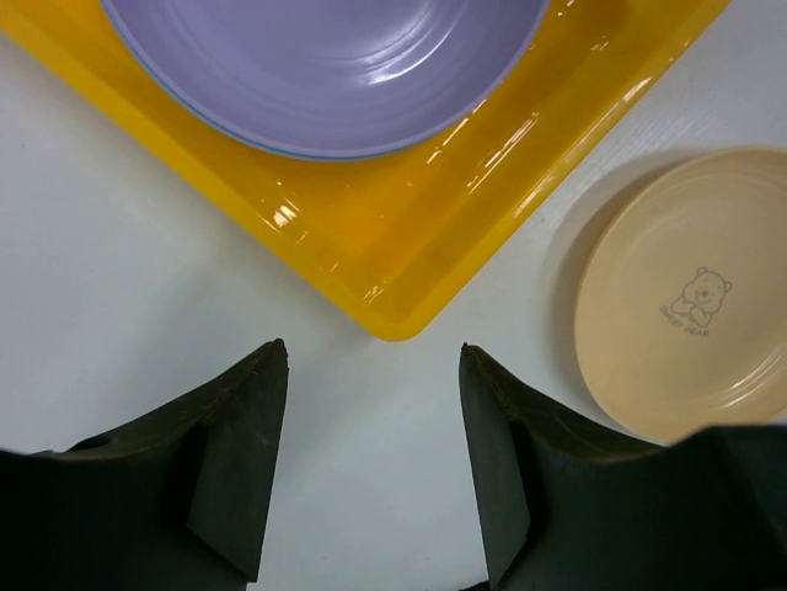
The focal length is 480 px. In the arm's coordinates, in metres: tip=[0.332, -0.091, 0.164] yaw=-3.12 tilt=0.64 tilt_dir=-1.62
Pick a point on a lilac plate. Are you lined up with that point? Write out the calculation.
Lilac plate: at (332, 62)
Spot straight below the gripper: (372, 272)
Error right in the image ≈ -0.018 m
Error up in the image ≈ 0.109 m
Image right, in the arm's axes = (cos(yaw), sin(yaw)) = (cos(-3.12), sin(-3.12)) = (-1.000, -0.022)
Image up, in the arm's axes = (-sin(yaw), cos(yaw)) = (0.022, -1.000)
Move = error right × image right + error up × image up = -0.018 × (-1.000, -0.022) + 0.109 × (0.022, -1.000) = (0.020, -0.109) m
Goal = tip + move = (0.332, -0.091) + (0.020, -0.109) = (0.352, -0.200) m
Length of the move = √(0.020² + (-0.109)²) = 0.111 m
Lined up (within 0.02 m)? 0.111 ≥ 0.02, so no
